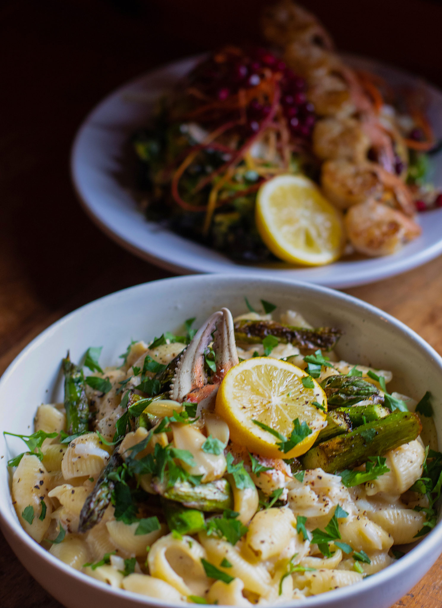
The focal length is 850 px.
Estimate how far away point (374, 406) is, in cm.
43.8
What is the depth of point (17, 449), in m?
0.440
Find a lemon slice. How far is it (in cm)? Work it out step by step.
Location: (270, 405)
Edges: (220, 386), (323, 426)
Span in pixels = √((323 − 220)² + (426 − 386)²) = 110 px
Actual span ≈ 5.4 cm
Distance from the camera = focal length × actual span / span in pixels = 850 × 5.4 / 110 = 41.7 cm
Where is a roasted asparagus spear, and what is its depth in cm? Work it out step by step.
Location: (363, 442)
Edges: (304, 465), (419, 421)
Span in pixels = √((419 − 304)² + (465 − 421)²) = 123 px
Actual span ≈ 6.2 cm
Distance from the camera = focal length × actual span / span in pixels = 850 × 6.2 / 123 = 42.8 cm
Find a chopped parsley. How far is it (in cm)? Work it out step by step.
Location: (31, 444)
Edges: (8, 460), (56, 432)
Span in pixels = √((56 − 8)² + (460 − 432)²) = 56 px
Actual span ≈ 2.9 cm
Distance from the camera = focal length × actual span / span in pixels = 850 × 2.9 / 56 = 44.0 cm
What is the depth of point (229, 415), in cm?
40.3
